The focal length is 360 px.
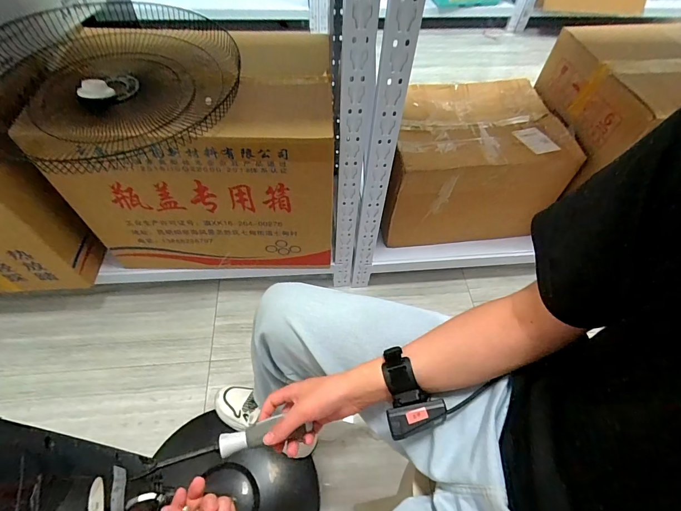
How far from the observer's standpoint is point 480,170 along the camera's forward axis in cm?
85.3

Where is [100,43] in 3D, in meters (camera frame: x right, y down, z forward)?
(-0.561, -0.497, 0.848)

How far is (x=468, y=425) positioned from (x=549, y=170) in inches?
28.12

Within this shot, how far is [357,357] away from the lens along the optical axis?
0.482 meters

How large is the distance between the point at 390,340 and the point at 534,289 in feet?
0.615

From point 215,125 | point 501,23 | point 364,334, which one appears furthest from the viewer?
point 501,23

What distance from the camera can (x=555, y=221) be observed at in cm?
35.8

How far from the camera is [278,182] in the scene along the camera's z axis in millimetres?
757

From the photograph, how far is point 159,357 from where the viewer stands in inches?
41.02

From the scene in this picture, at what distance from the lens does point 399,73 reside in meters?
0.579

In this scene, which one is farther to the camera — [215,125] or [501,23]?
[501,23]

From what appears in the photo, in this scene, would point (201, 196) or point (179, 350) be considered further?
point (179, 350)

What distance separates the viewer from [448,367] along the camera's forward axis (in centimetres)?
41.7

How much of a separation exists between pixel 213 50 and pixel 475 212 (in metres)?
0.763

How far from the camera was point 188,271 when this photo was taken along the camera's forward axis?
1054 mm

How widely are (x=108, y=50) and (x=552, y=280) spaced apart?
3.367ft

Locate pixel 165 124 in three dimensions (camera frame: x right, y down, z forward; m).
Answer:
(-0.326, -0.243, 0.675)

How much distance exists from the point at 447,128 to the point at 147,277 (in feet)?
3.099

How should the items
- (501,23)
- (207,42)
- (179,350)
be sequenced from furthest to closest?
1. (501,23)
2. (179,350)
3. (207,42)

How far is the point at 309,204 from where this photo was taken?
827 mm

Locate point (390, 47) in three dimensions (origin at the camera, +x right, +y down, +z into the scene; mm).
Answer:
(74, -307, 535)

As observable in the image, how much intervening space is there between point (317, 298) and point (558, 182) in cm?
76.9

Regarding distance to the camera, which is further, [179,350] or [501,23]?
[501,23]
